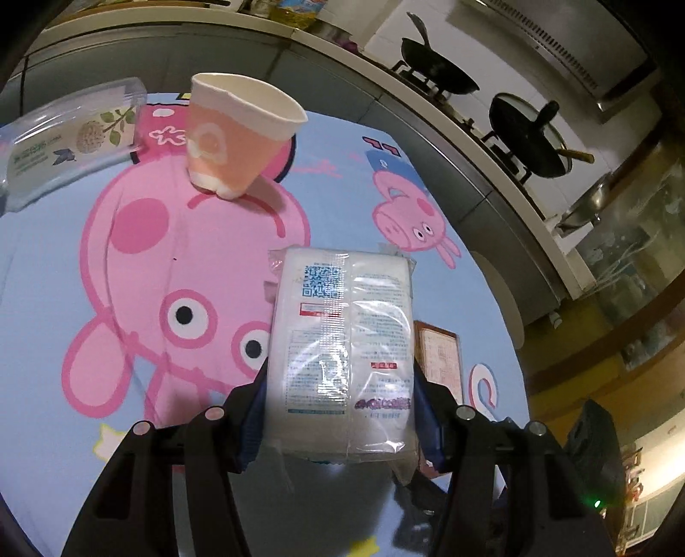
Would the pink paper cup need to be nudged right or left to be horizontally centred in the image?
Answer: Right.
Is the pink paper cup found to the left or right of the white plastic-wrapped tissue pack in this wrist-cam image?
Answer: Left.
As seen in the frame, should the pink paper cup be carried up or down to reach the white plastic-wrapped tissue pack?
Answer: Down.
Is the white plastic-wrapped tissue pack more than 0.11 meters in width? Write 1 for yes and 0 for no.
Answer: 0
